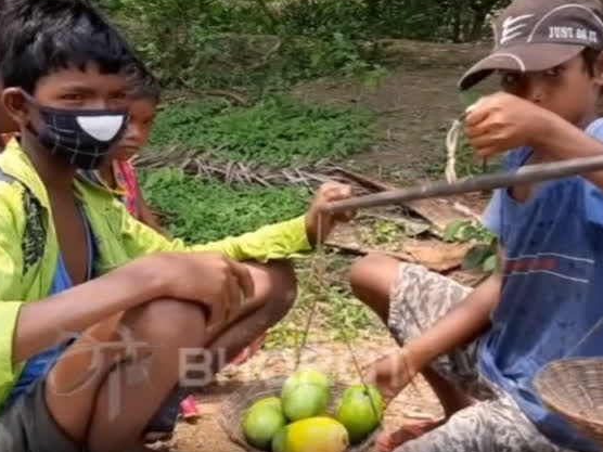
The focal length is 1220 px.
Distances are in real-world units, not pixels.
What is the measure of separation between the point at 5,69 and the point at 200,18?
20.2ft

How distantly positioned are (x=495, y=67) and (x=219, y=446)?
1469mm

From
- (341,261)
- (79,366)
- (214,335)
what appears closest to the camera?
(79,366)

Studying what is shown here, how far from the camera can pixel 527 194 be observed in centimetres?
273

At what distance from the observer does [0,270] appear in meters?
2.44

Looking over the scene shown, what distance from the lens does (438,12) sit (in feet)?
34.4

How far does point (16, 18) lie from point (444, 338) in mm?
1255

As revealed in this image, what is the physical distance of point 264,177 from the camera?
19.4ft

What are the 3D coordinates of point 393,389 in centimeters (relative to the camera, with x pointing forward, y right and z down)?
(302, 23, 40)

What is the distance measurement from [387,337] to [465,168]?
63.2 inches

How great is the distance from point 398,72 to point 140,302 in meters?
5.62

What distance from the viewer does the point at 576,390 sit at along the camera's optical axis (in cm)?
264

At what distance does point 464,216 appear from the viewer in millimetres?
5309

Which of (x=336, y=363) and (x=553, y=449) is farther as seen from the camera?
(x=336, y=363)

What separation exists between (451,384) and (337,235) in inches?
84.0

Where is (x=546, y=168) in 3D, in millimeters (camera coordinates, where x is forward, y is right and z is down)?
(2197, 437, -103)

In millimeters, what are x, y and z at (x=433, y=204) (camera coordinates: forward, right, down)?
(5468, 587, -97)

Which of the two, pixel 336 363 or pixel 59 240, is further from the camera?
pixel 336 363

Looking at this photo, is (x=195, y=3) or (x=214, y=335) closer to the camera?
(x=214, y=335)

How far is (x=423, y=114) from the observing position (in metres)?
6.79

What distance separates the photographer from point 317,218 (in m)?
2.77

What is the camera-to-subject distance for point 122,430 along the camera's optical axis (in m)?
2.52

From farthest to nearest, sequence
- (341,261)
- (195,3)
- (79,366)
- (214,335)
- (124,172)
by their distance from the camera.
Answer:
(195,3) > (341,261) > (124,172) > (214,335) > (79,366)
